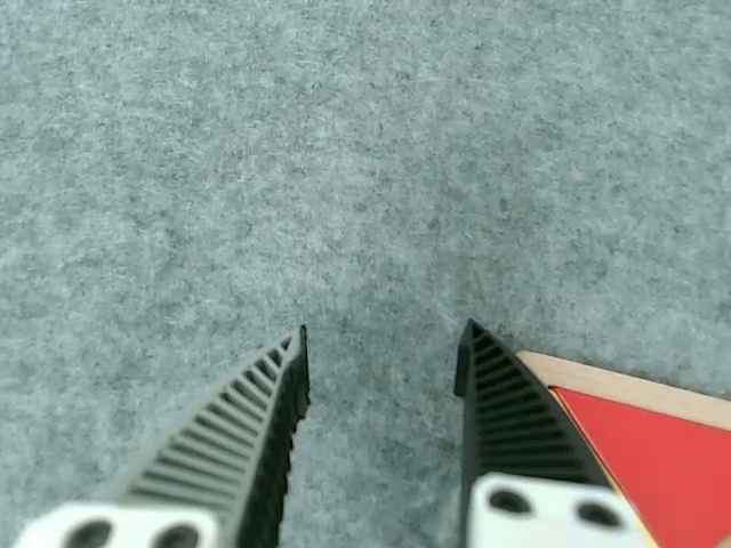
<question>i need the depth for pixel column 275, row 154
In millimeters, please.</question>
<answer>around 177 mm</answer>
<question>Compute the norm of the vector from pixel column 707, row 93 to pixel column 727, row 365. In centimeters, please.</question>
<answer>around 10.2 cm</answer>
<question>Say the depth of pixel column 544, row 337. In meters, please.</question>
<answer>around 0.168 m</answer>
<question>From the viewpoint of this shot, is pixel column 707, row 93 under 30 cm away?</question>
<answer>yes</answer>
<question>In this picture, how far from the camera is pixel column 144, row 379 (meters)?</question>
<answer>around 0.154 m</answer>
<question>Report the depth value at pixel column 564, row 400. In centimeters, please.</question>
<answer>around 15.5 cm</answer>
